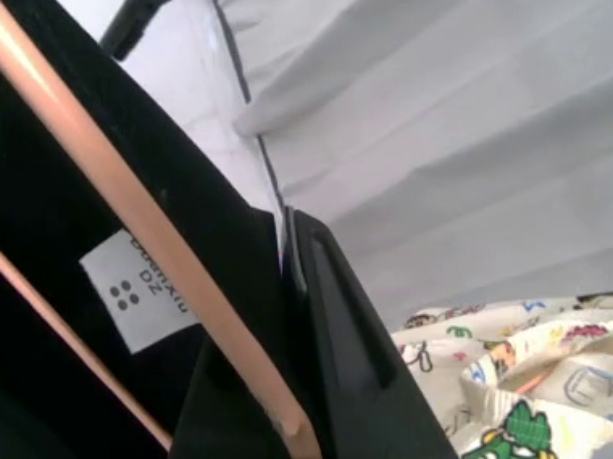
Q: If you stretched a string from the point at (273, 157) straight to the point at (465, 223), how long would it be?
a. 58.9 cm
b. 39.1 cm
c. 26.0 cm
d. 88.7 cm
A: a
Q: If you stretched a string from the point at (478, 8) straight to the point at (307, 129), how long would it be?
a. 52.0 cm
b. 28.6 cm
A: a
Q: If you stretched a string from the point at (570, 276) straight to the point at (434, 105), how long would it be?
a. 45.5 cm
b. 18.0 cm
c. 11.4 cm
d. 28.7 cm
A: a
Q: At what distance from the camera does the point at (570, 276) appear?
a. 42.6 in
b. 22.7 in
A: a
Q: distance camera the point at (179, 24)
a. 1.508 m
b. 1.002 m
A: a
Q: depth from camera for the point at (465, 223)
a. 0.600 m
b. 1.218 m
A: b
